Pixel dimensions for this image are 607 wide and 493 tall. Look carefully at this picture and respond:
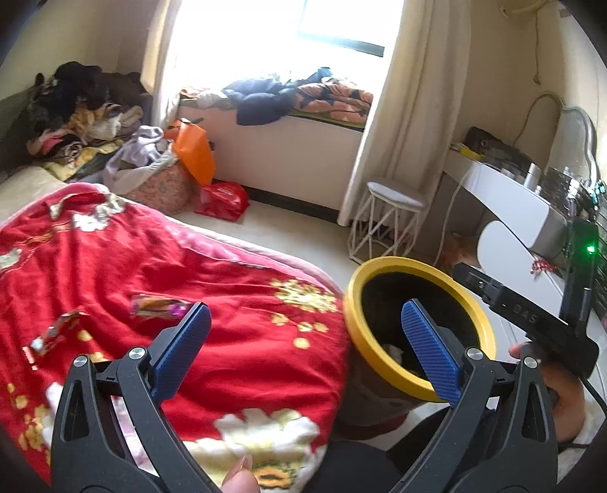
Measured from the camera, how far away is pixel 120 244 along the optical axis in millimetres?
281

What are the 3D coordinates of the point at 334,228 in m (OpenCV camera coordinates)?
(0.207, -0.084, 1.543)

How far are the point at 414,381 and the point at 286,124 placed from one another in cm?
146.1

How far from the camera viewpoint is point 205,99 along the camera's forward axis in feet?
4.403

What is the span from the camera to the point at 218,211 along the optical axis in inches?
55.29

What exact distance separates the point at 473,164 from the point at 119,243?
1.224 m

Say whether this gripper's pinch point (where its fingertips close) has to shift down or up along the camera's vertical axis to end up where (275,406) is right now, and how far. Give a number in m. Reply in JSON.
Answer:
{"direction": "down", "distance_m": 0.120}

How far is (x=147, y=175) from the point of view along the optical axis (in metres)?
1.071

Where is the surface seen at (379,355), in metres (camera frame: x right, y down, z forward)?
(0.082, 0.123, 0.221)

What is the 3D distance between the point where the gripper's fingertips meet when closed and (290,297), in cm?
17.9

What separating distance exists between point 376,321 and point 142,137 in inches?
59.03

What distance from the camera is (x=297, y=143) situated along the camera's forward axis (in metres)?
1.389

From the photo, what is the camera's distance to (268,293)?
307 millimetres

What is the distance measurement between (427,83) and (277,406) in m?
1.442

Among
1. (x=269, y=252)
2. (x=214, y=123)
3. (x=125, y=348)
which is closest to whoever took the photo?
(x=125, y=348)

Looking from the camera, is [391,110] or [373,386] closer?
[373,386]

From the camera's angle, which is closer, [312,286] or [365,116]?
[312,286]

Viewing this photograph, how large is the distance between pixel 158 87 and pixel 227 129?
2.203 feet

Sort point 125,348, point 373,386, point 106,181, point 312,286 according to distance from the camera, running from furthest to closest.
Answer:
point 106,181 → point 312,286 → point 373,386 → point 125,348

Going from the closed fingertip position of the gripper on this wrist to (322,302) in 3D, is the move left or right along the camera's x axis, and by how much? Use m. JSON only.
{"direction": "right", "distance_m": 0.026}

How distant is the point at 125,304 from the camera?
21.7cm

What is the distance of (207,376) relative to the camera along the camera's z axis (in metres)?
0.179

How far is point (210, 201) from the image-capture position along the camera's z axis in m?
1.393

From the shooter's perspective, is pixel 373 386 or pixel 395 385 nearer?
pixel 395 385

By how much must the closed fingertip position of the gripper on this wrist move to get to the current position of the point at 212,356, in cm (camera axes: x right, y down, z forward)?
(-9.0, 7.9, 6.8)

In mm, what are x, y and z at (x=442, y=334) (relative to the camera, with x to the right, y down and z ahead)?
(57, 38, 78)

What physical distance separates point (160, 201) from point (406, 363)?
4.688 ft
